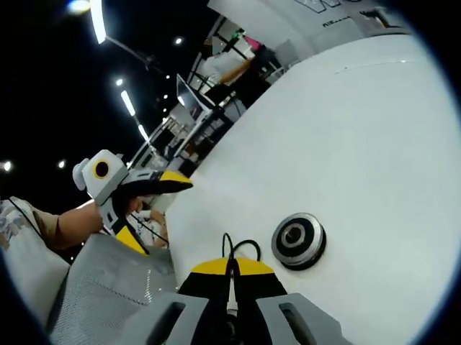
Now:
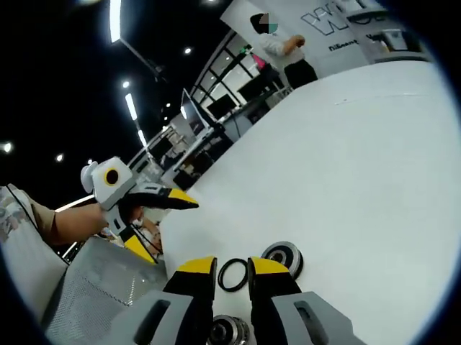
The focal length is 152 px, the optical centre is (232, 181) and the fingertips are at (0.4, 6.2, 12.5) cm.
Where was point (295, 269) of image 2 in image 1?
[317, 248]
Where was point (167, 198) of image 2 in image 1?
[159, 181]
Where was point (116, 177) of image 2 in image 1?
[106, 169]
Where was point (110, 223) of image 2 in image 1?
[104, 217]
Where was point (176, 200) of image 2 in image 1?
[168, 182]
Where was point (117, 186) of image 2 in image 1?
[108, 178]
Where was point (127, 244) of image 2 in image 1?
[117, 236]
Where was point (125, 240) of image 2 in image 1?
[117, 232]
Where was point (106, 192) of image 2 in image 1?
[97, 186]
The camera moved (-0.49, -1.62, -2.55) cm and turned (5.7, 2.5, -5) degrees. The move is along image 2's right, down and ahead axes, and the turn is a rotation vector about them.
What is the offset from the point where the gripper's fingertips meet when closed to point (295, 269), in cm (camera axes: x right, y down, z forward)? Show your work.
Same point in image 1: (317, 248)
Lens distortion: significant, but it mostly cancels in the depth
With the camera's turn undone = (317, 248) rotated by (-5.7, -2.5, 5) degrees = (306, 272)
Disparity in x = 306 - 295 = 11 px
Pixels from centre = 306 - 232 = 74 px
Depth = (focal length * move right - pixels from centre * move ahead) / disparity = (152 * (-0.49) - 74 * (-2.55)) / 11 = (-74.48 - (-188.7)) / 11 = 114.22 / 11 = 10.4 cm
Right of the camera ≈ 5.3 cm
Down from the camera ≈ 7.4 cm
Offset = (right, down, depth) - fingertips = (5.3, 7.4, 10.4) - (0.4, 6.2, 12.5) = (4.9, 1.2, -2.1) cm
Is that point where the fingertips would close? maybe
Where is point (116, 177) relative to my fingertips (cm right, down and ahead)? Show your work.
Same point in image 1: (106, 169)
Lens distortion: too large to triangulate
Depth ≈ 18.9 cm
Right of the camera ≈ -18.3 cm
Down from the camera ≈ -0.7 cm
Offset = (right, down, depth) - fingertips = (-18.3, -0.7, 18.9) - (0.4, 6.2, 12.5) = (-18.7, -6.9, 6.4) cm
Is that point where the fingertips would close? no
